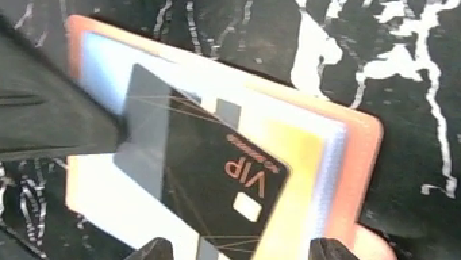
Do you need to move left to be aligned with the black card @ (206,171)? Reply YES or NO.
YES
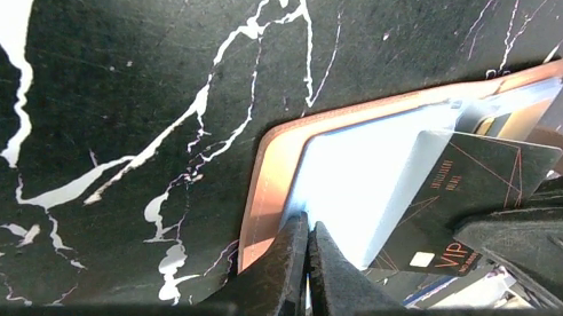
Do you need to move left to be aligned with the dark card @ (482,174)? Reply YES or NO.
NO
